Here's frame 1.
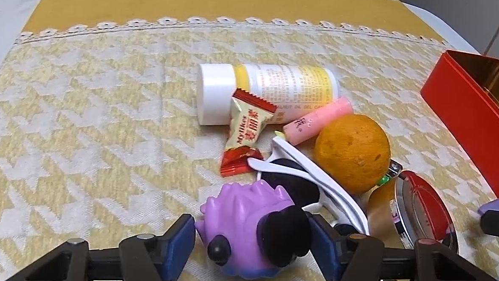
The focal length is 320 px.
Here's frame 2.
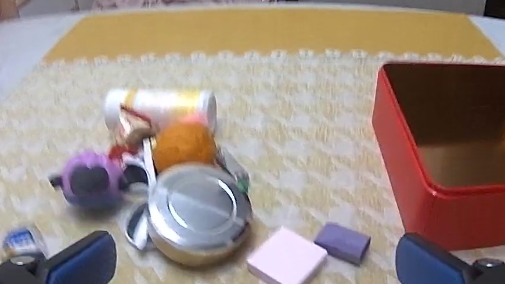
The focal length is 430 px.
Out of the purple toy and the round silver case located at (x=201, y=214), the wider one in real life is the round silver case.
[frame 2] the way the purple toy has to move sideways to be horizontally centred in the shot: right.
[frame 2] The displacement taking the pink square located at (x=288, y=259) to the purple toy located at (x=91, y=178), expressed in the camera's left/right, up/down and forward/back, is 15 cm to the left, 5 cm up and 3 cm forward.
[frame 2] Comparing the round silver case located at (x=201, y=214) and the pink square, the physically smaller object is the pink square.
